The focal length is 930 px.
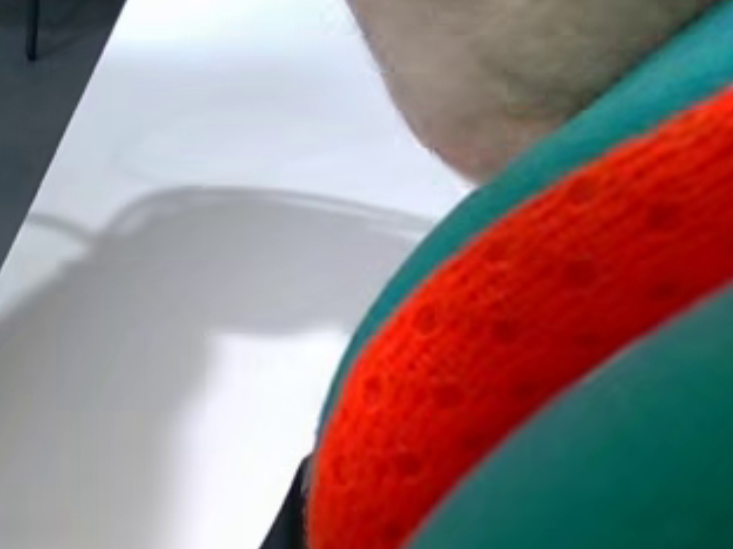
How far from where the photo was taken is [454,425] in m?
0.064

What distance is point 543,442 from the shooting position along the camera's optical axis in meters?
0.060

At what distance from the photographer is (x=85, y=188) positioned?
435mm

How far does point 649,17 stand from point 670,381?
31 millimetres

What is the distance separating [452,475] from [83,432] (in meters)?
0.288

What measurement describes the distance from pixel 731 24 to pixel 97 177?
410 mm

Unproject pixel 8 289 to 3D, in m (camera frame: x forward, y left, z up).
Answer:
(0.378, 0.148, -0.007)

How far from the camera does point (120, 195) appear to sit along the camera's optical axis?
0.434 meters

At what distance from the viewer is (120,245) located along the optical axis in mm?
408

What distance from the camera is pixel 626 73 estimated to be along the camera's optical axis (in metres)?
0.072

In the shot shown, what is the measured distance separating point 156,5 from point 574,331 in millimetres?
571

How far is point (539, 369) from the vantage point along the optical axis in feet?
0.207

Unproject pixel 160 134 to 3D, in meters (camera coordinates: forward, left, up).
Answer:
(0.475, 0.104, 0.070)

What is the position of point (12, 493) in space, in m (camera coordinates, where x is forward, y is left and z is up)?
(0.307, 0.121, -0.075)

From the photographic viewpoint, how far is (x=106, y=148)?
46.2 centimetres

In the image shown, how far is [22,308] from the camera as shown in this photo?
371 mm
